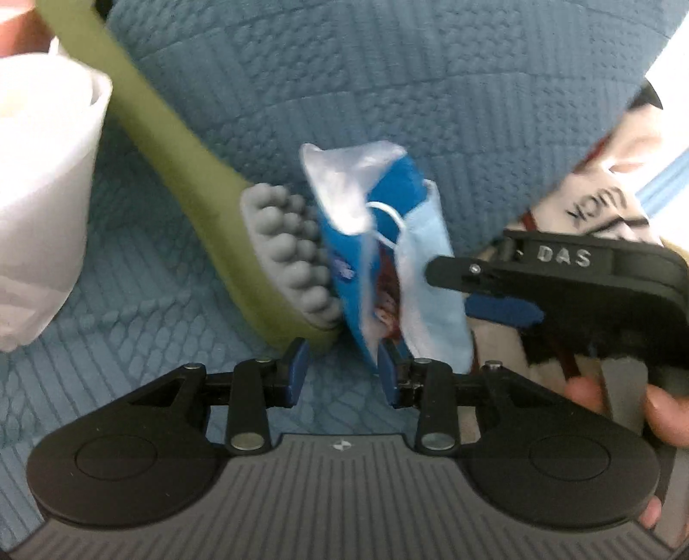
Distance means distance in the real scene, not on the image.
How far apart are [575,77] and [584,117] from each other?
1.39 inches

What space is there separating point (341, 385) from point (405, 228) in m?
0.113

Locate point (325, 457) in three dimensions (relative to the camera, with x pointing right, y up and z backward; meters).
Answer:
(-0.004, -0.036, -0.057)

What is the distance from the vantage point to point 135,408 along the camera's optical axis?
64mm

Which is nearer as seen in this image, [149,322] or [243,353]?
[149,322]

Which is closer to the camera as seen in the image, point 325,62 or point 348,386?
point 325,62

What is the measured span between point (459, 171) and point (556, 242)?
0.459ft

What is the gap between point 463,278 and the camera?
157 millimetres

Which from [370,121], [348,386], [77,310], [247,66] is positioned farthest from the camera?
[348,386]

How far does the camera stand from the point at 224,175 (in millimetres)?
156

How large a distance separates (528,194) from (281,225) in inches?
7.88

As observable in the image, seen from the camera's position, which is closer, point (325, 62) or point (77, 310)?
point (77, 310)

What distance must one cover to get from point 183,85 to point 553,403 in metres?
0.225

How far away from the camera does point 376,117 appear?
191 mm

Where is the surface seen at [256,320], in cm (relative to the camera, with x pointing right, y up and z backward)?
(-4.8, -2.4, -16.9)

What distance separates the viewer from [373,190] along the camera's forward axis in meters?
0.163

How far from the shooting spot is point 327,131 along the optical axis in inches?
7.69

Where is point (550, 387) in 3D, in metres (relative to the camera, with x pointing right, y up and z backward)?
(0.139, -0.077, -0.184)

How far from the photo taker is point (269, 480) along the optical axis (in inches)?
1.97

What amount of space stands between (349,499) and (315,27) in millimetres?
202

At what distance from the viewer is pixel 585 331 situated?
112 mm

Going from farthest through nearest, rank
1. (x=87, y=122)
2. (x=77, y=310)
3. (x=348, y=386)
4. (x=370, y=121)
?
(x=348, y=386) → (x=370, y=121) → (x=77, y=310) → (x=87, y=122)

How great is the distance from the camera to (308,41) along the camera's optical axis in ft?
0.494
